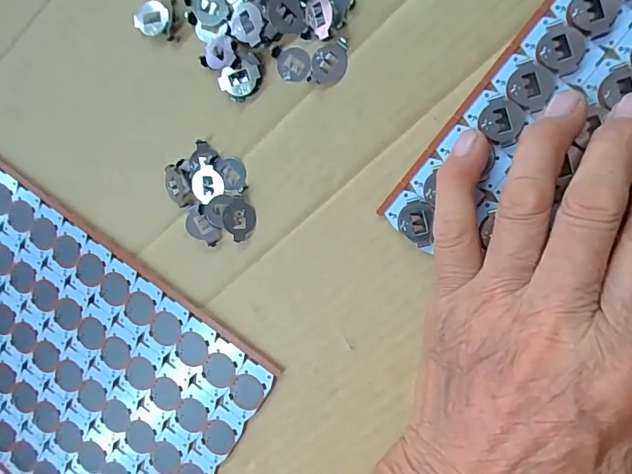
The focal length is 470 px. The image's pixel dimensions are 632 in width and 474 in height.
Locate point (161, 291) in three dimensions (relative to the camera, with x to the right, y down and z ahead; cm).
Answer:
(-8.1, 2.8, 24.4)

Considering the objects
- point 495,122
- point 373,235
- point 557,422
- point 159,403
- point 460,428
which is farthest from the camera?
point 159,403

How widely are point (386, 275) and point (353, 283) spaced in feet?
0.051

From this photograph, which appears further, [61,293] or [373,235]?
[61,293]

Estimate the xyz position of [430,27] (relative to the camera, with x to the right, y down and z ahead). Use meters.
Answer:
(0.051, -0.093, 0.208)

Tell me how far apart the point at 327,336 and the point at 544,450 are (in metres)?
0.100

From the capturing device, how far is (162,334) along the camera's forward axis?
24.6 cm

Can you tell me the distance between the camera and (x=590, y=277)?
0.511ft

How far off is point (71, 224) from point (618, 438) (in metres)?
0.266

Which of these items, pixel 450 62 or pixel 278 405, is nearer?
pixel 450 62

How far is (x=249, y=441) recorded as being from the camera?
237 millimetres

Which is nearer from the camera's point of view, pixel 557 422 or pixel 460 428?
pixel 557 422

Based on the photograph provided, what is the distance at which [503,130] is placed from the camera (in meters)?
0.195

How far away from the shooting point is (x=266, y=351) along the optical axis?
0.232m

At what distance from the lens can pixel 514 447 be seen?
0.161 metres

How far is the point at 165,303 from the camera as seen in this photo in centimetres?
24.3

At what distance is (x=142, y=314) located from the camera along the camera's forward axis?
0.817 ft

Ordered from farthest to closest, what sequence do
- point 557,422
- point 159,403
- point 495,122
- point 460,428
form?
point 159,403
point 495,122
point 460,428
point 557,422

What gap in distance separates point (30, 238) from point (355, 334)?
19.3 centimetres

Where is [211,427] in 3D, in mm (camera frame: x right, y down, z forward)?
(-54, 98, 240)

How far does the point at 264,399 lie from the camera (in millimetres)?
233

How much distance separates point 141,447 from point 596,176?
0.250 m

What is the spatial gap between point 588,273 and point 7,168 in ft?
0.971
